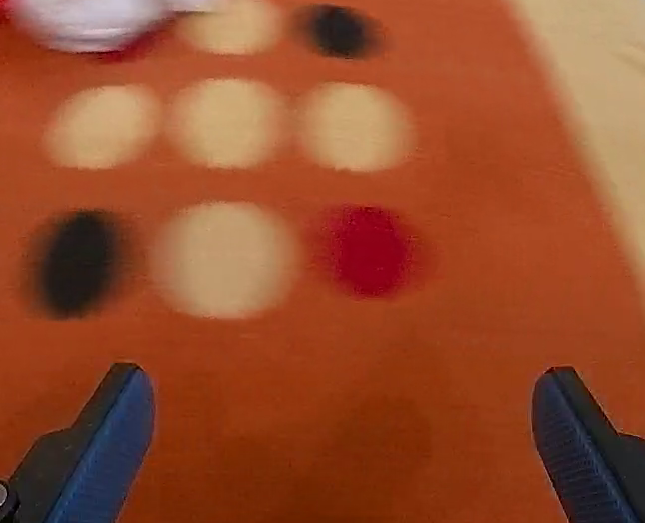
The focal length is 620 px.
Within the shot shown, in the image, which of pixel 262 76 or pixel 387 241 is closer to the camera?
pixel 387 241

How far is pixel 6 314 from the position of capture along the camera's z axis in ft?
0.490

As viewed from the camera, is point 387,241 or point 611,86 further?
point 611,86

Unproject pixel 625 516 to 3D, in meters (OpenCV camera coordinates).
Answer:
(0.041, 0.036, 0.073)

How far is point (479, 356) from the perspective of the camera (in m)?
0.161

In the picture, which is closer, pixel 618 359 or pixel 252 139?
pixel 618 359

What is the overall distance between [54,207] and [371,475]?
116mm

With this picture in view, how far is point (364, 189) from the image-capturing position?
0.614 ft

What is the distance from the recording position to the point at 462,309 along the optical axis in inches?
6.63

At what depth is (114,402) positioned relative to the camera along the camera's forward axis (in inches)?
3.98

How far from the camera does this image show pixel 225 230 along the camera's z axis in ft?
0.564

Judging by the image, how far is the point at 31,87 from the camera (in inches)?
7.70

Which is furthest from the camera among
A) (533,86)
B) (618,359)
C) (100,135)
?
(533,86)

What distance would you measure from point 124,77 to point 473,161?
124mm

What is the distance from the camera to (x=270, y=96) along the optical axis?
204mm

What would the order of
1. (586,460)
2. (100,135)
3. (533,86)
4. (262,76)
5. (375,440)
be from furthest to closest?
(533,86) → (262,76) → (100,135) → (375,440) → (586,460)

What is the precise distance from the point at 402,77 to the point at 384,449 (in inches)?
5.40

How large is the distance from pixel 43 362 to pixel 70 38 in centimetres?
12.0

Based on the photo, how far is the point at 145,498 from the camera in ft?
0.428

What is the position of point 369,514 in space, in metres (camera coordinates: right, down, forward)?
(0.010, 0.059, 0.135)

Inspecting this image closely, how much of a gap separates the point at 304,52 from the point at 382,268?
0.095m

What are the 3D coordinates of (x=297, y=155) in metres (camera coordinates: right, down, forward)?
(-0.008, -0.033, 0.191)

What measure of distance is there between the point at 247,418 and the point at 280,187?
0.072 metres
